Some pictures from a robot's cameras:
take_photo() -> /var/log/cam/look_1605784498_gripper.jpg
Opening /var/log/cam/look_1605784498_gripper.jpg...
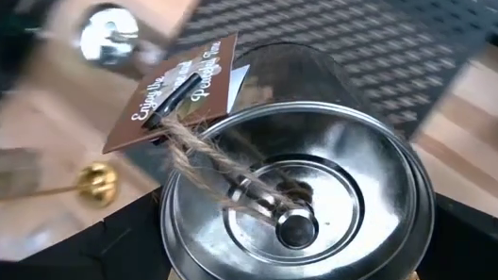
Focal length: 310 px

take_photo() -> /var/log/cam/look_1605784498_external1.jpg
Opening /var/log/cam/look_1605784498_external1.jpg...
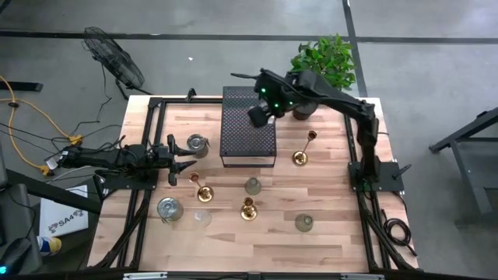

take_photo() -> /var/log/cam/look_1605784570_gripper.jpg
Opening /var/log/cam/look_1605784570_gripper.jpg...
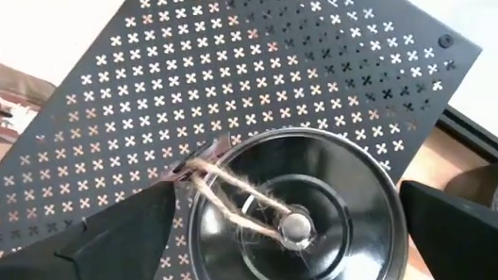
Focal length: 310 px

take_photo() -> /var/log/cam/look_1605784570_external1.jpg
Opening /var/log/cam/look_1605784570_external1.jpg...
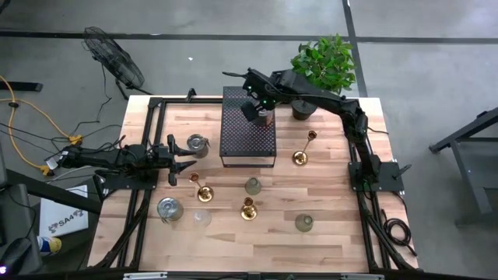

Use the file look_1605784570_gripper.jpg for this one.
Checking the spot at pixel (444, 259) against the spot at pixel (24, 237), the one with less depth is the spot at pixel (444, 259).
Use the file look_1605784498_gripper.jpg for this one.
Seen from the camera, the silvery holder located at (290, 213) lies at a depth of 7.8cm.
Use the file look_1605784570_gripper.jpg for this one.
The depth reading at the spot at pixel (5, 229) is 19.8cm.
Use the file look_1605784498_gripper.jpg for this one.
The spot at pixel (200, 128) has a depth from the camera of 7.5cm.
